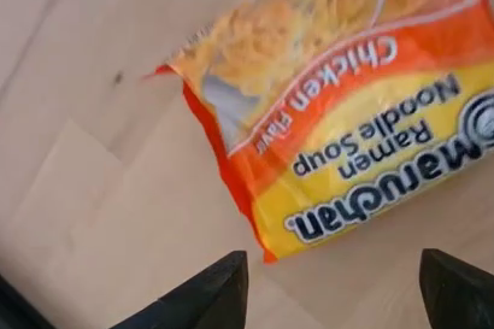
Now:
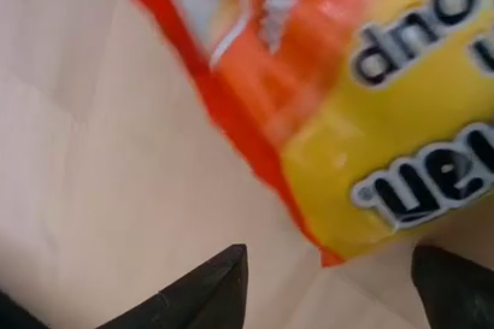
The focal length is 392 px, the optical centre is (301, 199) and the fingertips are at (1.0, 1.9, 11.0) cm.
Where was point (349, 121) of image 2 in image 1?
[288, 189]
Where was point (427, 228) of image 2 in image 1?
[317, 244]
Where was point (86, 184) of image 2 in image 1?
[116, 203]
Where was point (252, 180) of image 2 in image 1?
[233, 209]
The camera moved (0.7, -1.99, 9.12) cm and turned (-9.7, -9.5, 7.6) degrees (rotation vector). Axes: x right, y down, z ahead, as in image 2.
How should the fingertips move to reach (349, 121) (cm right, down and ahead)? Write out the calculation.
Match in image 1: (288, 189)
Lens distortion: small, but the point shifts too little to triangulate reliably
Estimated depth ≈ 6.6 cm
Right of the camera = (x − centre x) × depth / focal length = (349 − 301) × 6.6 / 392 = 0.8 cm
Down from the camera = (y − centre y) × depth / focal length = (121 − 199) × 6.6 / 392 = -1.3 cm
From the fingertips = (right, down, depth) − fingertips = (0.8, -1.3, 6.6) − (1.0, 1.9, 11.0) = (-0.2, -3.2, -4.4) cm
Between the fingers? no
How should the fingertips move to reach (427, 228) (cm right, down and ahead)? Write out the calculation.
Match in image 1: (317, 244)
Lens distortion: small
With the camera's turn undone = (317, 244) rotated by (9.7, 9.5, -7.6) degrees = (384, 171)
Shift in y = 171 − 228 = -57 px
Pixels from centre = 171 − 199 = -28 px
Depth = (focal length × move down − pixels from centre × move ahead) / shift = (392 × (-1.99) − (-28) × 9.12) / (-57) = (-780.08 − (-255.36)) / (-57) = -524.72 / (-57) = 9.2 cm
Right of the camera = (x − centre x) × depth / focal length = (427 − 301) × 9.2 / 392 = 3.0 cm
Down from the camera = (y − centre y) × depth / focal length = (228 − 199) × 9.2 / 392 = 0.7 cm
From the fingertips = (right, down, depth) − fingertips = (3.0, 0.7, 9.2) − (1.0, 1.9, 11.0) = (2.0, -1.2, -1.8) cm
Between the fingers? maybe
